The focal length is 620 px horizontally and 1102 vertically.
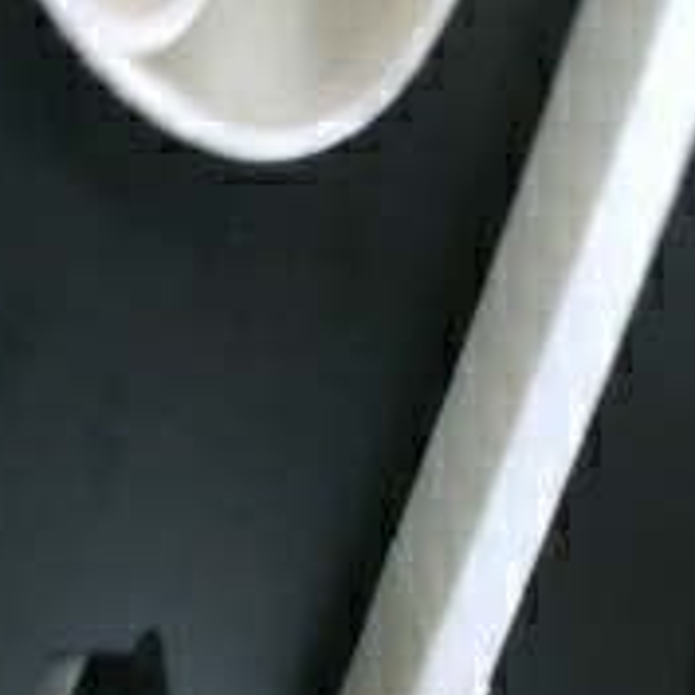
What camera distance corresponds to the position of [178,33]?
11.5 cm

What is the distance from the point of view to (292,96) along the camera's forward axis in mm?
130

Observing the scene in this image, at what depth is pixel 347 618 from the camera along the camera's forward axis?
0.619 feet

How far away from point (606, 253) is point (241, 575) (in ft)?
0.357

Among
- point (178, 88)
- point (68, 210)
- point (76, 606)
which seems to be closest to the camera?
point (178, 88)

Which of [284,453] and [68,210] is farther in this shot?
[284,453]

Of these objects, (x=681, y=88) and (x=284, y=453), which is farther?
(x=284, y=453)

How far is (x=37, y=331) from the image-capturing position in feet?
0.482

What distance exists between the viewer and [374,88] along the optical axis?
0.421 ft

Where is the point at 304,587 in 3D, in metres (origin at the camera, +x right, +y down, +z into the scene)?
(-0.013, 0.039, 0.182)

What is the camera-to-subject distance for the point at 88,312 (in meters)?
0.149

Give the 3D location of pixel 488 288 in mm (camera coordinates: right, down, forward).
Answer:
(41, -10, 178)

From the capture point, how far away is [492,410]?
164 mm

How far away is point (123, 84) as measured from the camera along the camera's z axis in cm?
11.2

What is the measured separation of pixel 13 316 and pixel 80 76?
34 millimetres

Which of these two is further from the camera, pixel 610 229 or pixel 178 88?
pixel 610 229

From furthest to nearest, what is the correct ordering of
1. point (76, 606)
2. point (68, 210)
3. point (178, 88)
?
point (76, 606) → point (68, 210) → point (178, 88)

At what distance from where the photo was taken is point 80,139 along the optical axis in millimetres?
141

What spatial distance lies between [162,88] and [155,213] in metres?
0.038

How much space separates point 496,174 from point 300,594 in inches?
3.49

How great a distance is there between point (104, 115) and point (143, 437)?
0.045m

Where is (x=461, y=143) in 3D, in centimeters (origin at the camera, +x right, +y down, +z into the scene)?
(3.1, -3.1, 16.7)
